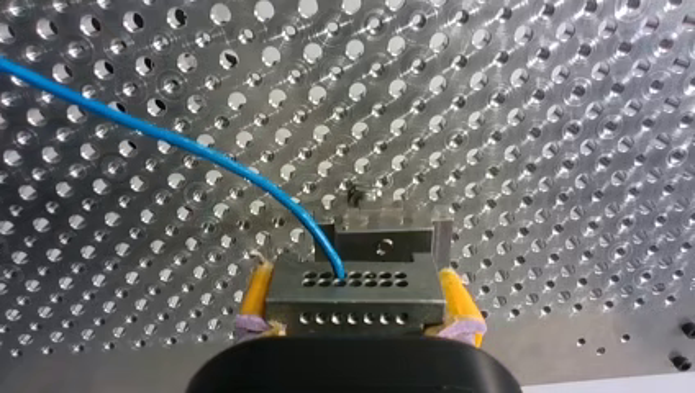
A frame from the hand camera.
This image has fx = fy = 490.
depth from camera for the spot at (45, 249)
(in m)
0.279 m
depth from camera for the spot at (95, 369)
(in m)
0.323 m
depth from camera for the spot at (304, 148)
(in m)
0.256 m
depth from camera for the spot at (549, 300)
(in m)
0.308 m
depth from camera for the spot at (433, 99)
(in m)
0.245 m
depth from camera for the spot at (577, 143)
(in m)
0.260 m
